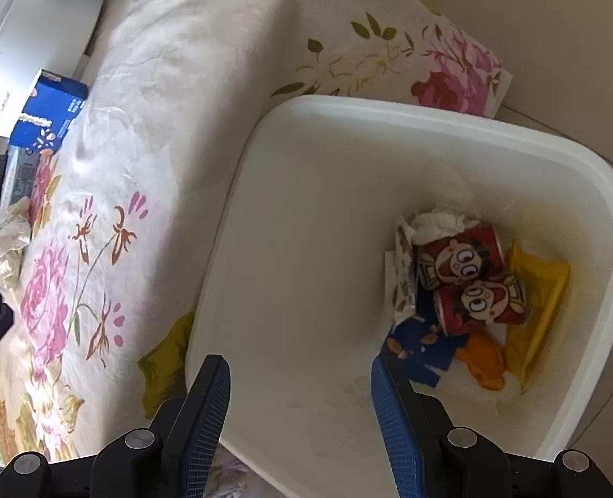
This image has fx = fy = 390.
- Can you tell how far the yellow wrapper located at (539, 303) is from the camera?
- The depth is 313 millimetres.
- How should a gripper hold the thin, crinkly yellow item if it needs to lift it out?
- Pinch it gently
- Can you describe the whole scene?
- The camera looks down past two dark gripper fingers into a white plastic bin. Small items, including two red ones with cartoon faces, a yellow one and a blue one, are gathered on one side of the bin. A pale cloth printed with pink flowers lies beside it, with a blue box near the upper left corner.
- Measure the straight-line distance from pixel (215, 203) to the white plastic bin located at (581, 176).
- That's roughly 180 millimetres.
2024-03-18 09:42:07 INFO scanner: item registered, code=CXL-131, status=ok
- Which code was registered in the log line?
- The registered code was CXL-131.
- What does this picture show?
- A gripper is held over a white plastic bin containing a few small colorful items, next to a floral cloth.
